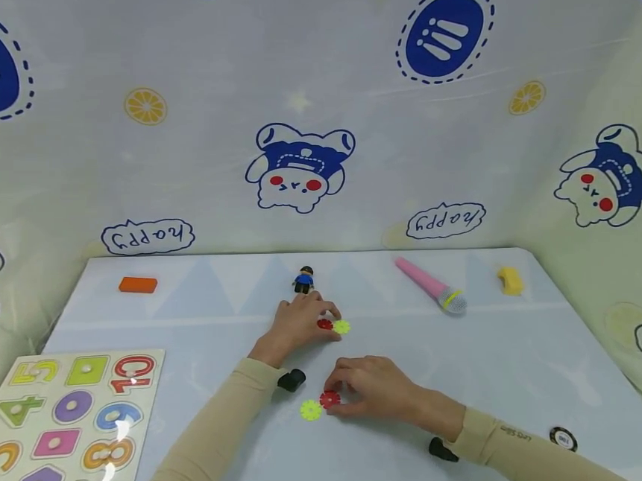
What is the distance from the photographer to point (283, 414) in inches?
20.55

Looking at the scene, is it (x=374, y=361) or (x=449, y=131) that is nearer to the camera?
(x=374, y=361)

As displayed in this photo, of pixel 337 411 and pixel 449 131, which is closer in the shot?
pixel 337 411

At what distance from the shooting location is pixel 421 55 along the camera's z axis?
1.757ft

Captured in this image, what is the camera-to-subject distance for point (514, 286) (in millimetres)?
729

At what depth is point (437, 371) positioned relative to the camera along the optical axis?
59.2cm

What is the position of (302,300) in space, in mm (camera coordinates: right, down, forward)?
(-33, 119, 618)

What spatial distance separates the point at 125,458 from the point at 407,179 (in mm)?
669

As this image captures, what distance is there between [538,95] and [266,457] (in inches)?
30.24

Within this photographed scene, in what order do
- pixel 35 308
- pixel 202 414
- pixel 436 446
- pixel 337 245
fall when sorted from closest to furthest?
pixel 202 414, pixel 436 446, pixel 35 308, pixel 337 245

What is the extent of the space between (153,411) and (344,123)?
0.589 m

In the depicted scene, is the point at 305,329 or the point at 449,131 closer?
the point at 305,329

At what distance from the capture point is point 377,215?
0.745 meters

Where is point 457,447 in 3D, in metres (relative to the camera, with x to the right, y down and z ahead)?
(0.171, 0.288, 0.428)

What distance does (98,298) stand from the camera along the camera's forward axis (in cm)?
64.9

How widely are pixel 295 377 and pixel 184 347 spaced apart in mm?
203

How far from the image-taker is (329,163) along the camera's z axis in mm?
654

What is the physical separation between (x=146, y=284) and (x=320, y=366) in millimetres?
374

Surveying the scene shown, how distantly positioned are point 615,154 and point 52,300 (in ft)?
3.491

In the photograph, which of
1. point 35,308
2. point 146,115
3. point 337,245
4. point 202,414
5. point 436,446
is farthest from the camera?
point 337,245

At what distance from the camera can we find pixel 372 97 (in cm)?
57.7

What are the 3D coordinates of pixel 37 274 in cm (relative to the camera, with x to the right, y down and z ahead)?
(-49.1, 6.6, 61.3)

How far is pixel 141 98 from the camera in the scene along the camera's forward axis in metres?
0.538
